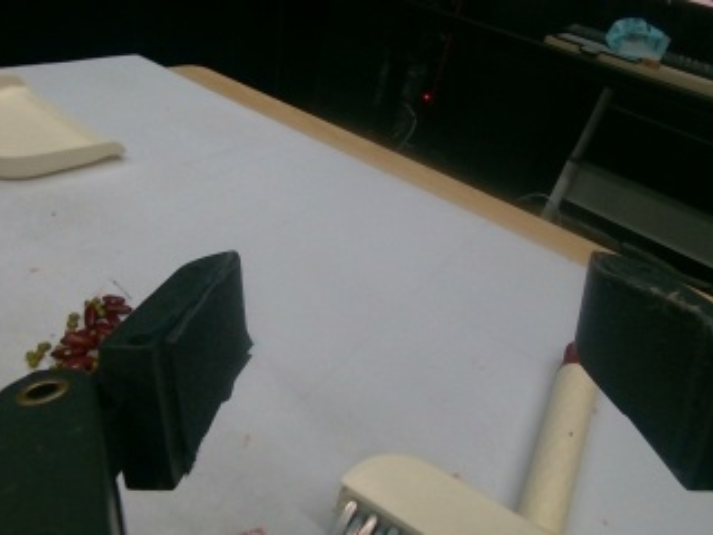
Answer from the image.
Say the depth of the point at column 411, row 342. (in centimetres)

30.5 cm

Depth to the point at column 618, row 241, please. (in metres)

1.614 m

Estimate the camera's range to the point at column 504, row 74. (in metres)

1.694 m

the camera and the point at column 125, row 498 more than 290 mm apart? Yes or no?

no

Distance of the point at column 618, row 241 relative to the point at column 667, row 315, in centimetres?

175.9 cm

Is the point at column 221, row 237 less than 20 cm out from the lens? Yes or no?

no

